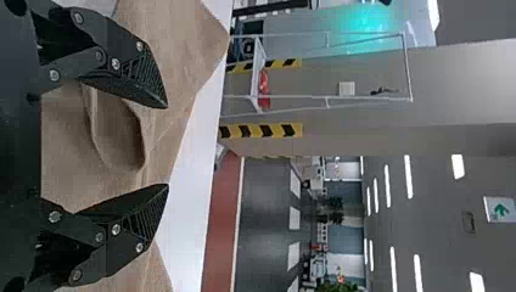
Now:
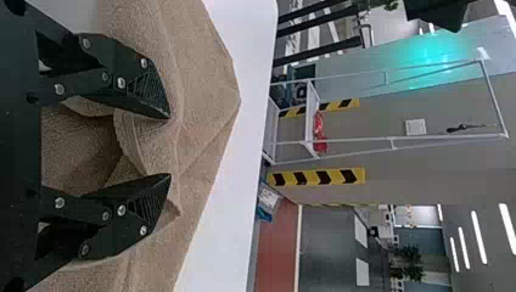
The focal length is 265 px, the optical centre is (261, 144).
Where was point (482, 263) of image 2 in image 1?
[387, 207]
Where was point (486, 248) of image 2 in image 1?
[391, 195]
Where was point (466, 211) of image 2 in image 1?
[381, 165]
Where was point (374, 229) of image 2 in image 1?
[307, 182]
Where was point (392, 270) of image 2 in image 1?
[319, 217]
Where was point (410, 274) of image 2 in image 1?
[333, 219]
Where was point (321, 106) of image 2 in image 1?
[267, 63]
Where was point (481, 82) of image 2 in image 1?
[400, 53]
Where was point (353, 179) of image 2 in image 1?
[292, 133]
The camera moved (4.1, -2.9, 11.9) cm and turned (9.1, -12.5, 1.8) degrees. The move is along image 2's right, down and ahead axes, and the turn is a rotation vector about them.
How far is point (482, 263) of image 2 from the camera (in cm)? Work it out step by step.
Match in image 1: (387, 207)
Lens distortion: small
Corrected for the turn = (387, 207) rotated by (-9.1, 12.5, -1.8) degrees = (481, 261)
Parallax in y = 261 − 263 = -2 px, too small to triangulate
Estimated depth ≈ 658.9 cm
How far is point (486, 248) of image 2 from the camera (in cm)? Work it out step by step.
Match in image 1: (391, 195)
Lens distortion: small
Corrected for the turn = (391, 195) rotated by (-9.1, 12.5, -1.8) degrees = (485, 246)
Parallax in y = 246 − 248 = -2 px, too small to triangulate
Estimated depth ≈ 620.5 cm
